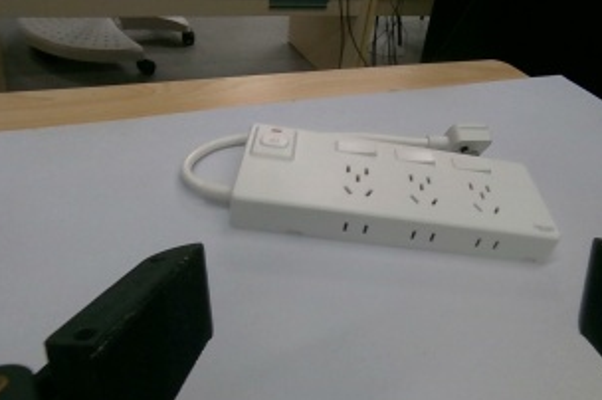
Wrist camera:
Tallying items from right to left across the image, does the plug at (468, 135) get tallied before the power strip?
Yes.
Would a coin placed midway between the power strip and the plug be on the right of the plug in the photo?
No.
